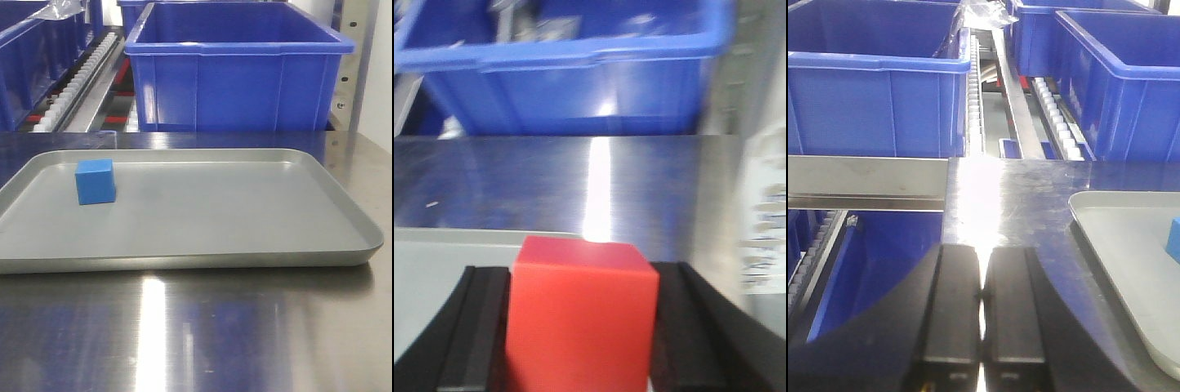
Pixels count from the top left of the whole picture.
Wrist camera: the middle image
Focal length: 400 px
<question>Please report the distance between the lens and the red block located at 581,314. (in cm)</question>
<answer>9.6cm</answer>
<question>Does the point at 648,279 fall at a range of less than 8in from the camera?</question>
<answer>Yes</answer>
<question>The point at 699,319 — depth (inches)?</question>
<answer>3.6in</answer>
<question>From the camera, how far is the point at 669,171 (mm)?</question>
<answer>460mm</answer>
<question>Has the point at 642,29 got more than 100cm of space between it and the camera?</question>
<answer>No</answer>
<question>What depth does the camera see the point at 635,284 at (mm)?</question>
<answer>99mm</answer>
